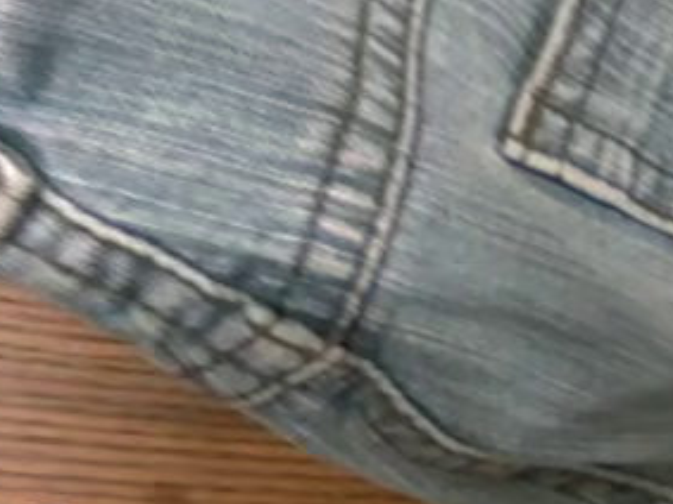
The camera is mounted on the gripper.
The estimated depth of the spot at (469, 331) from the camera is 134 mm.
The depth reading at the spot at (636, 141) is 150 mm.
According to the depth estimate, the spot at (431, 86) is 143 mm from the camera.
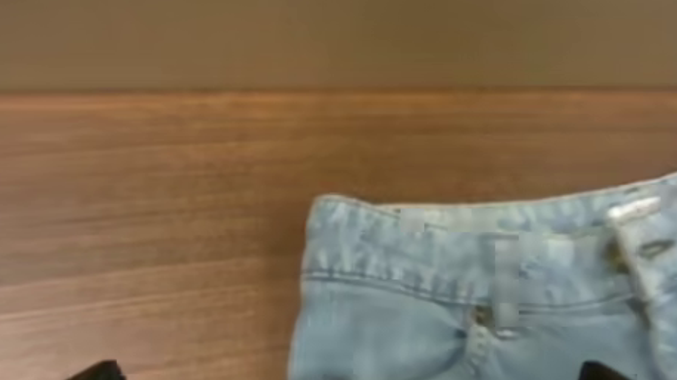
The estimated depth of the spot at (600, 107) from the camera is 297 mm.
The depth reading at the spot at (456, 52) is 261 mm.
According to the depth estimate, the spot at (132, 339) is 207 mm from the camera.
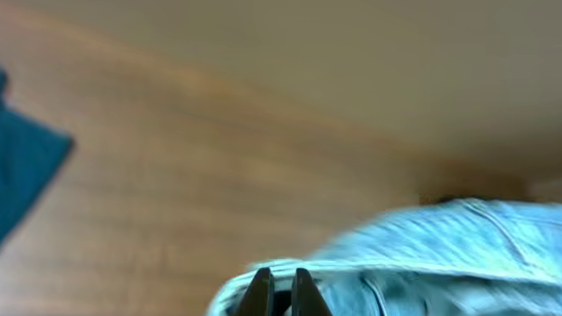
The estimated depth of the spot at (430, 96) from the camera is 607 mm.
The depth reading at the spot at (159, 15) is 475 mm.
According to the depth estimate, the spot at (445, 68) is 541 mm from the camera.
